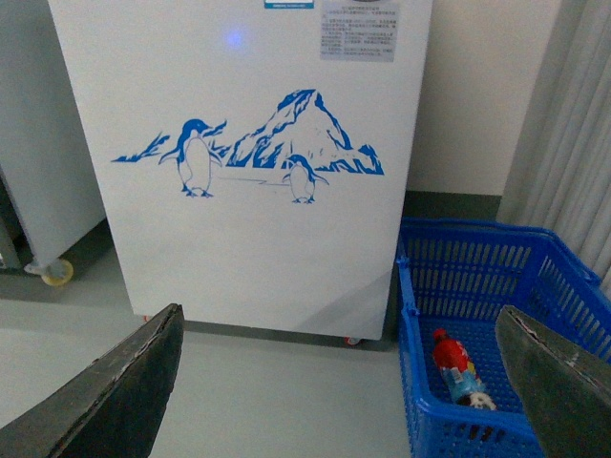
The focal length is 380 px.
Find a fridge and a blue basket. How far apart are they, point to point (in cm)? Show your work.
Fridge: pixel (249, 124), depth ≈ 58.5 cm
Blue basket: pixel (463, 269), depth ≈ 83.7 cm
Gap in the image plane ≈ 50.0 cm
Depth gap = 83.7 − 58.5 = 25.2 cm
Distance = √(gap in the image plane² + depth gap²) = √(50.0² + 25.2²) = 56.0 cm
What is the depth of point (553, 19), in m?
0.793
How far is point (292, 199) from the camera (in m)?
0.643
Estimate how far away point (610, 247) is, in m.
0.646
